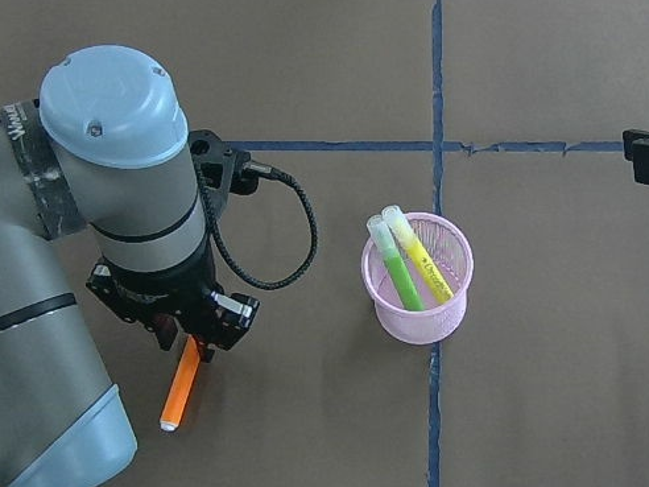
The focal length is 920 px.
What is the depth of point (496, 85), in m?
0.93
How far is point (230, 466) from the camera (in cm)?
79.0
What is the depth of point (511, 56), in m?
0.94
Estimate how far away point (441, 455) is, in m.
0.79
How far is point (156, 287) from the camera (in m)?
0.66
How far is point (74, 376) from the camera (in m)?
0.53
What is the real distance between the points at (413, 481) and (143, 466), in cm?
23.1
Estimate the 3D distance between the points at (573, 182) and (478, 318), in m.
0.17
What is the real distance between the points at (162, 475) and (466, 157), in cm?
39.9
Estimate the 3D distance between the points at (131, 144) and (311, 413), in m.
0.35
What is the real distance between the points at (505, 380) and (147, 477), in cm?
31.9
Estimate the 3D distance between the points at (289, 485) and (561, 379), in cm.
25.2
